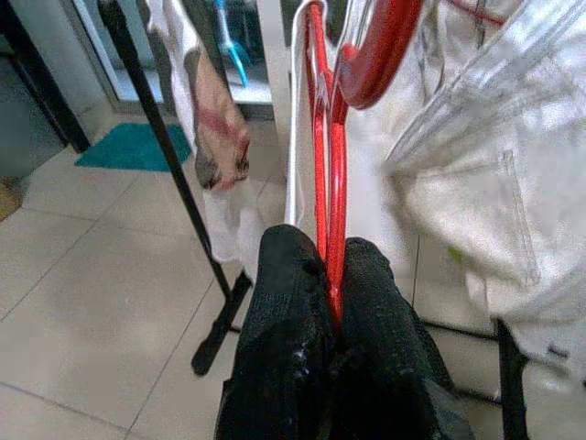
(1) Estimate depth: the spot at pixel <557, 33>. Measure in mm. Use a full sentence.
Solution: The range from the camera to the spot at pixel <557, 33> is 235 mm.
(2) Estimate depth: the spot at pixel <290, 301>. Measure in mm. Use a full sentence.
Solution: The range from the camera to the spot at pixel <290, 301> is 64 mm.
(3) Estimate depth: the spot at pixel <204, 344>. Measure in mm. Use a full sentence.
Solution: The range from the camera to the spot at pixel <204, 344> is 918 mm.
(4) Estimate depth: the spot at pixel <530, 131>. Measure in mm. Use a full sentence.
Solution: The range from the camera to the spot at pixel <530, 131> is 281 mm.
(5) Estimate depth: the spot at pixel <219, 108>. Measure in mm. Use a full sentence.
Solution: The range from the camera to the spot at pixel <219, 108> is 372 mm.
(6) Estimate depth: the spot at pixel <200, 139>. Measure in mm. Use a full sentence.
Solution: The range from the camera to the spot at pixel <200, 139> is 388 mm.
